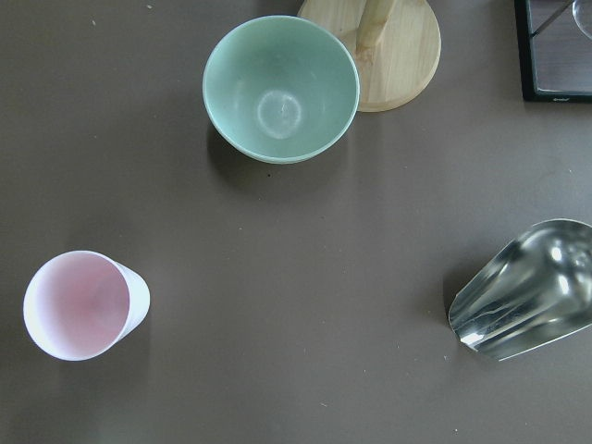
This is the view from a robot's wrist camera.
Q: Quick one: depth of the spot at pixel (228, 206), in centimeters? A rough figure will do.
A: Roughly 40 centimeters.
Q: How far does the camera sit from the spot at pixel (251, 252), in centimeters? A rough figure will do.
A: Roughly 40 centimeters.
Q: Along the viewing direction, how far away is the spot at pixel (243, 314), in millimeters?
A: Around 389 millimeters.
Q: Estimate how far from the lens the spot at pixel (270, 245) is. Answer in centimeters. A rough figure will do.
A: I'd estimate 40 centimeters.
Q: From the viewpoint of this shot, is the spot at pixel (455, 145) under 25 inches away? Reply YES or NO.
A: YES
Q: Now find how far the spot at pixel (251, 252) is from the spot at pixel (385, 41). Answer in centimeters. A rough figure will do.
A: It comes to 25 centimeters.
